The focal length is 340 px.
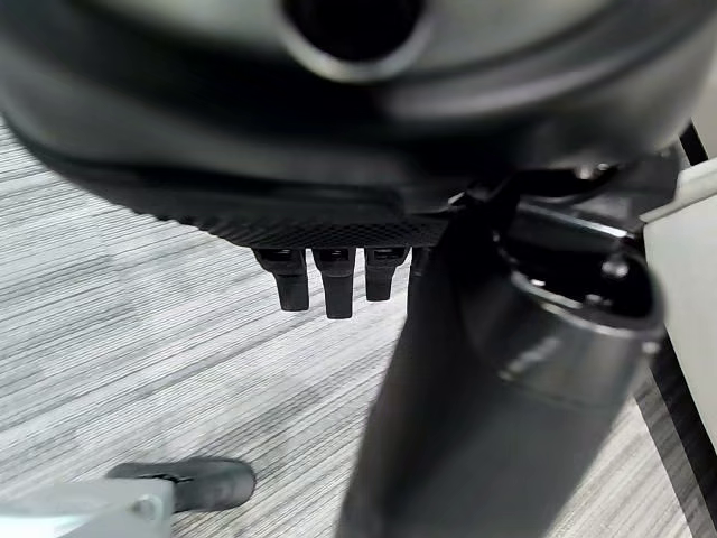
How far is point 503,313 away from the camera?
0.06 m

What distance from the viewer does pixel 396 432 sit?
0.293 feet

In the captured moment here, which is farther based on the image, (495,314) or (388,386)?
(388,386)

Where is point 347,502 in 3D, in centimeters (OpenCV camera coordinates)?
(-0.9, 7.6, 11.8)

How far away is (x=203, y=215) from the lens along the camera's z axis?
67 mm

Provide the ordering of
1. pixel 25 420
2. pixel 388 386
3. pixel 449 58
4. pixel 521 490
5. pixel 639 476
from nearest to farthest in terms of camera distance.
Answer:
1. pixel 449 58
2. pixel 521 490
3. pixel 388 386
4. pixel 25 420
5. pixel 639 476

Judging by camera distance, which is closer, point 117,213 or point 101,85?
point 101,85

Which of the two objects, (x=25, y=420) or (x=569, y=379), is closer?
(x=569, y=379)

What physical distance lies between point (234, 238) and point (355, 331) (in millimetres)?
534

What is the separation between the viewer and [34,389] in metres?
0.47

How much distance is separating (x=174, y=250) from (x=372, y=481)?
21.79 inches

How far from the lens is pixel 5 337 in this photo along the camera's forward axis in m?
0.47

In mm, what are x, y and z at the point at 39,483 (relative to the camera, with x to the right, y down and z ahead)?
(-471, 283, 467)

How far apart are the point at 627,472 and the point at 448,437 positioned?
1.01 meters

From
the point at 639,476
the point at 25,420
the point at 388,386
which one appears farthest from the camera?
the point at 639,476

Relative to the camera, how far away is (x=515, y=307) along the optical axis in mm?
63

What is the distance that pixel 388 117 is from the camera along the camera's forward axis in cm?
5.1

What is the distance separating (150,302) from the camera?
52.6 cm

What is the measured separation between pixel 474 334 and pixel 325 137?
1.79 inches

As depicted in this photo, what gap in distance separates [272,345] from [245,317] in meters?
0.06

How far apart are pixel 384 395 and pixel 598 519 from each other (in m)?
0.95

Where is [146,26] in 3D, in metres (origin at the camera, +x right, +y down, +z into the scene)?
(-0.028, -0.031, 0.041)

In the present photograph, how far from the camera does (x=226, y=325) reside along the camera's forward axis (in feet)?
1.80
